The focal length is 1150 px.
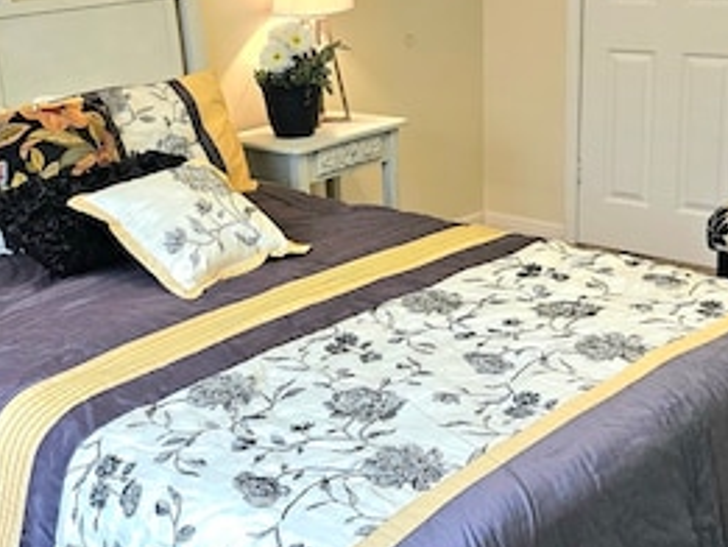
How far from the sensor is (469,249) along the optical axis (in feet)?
8.98

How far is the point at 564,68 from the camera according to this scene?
476cm

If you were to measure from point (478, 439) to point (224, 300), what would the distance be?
782 millimetres

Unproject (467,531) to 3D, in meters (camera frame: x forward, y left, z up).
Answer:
(1.62, -0.14, -0.35)

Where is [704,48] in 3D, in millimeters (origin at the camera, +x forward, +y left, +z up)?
(4398, -1249, 839)

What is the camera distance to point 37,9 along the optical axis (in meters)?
3.18

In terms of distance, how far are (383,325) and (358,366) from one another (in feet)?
0.66

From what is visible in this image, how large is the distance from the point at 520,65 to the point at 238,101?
57.0 inches

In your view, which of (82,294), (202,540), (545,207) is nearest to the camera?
(202,540)

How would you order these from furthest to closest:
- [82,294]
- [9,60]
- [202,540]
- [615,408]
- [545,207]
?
[545,207] → [9,60] → [82,294] → [615,408] → [202,540]

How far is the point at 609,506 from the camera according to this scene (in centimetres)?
180

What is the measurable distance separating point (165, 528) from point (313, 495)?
221 mm

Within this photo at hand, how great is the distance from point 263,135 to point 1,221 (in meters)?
1.31

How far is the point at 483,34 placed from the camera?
4.93 metres

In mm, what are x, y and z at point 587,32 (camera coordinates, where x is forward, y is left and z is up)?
(4662, -879, 965)

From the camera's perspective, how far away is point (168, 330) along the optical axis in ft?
7.39

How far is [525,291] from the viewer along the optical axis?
2.45 metres

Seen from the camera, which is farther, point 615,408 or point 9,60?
point 9,60

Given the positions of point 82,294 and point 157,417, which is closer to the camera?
point 157,417

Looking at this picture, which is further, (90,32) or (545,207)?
(545,207)

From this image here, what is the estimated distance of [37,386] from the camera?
2028 millimetres

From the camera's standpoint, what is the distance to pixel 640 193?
472 cm

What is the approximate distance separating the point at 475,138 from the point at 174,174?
253 cm
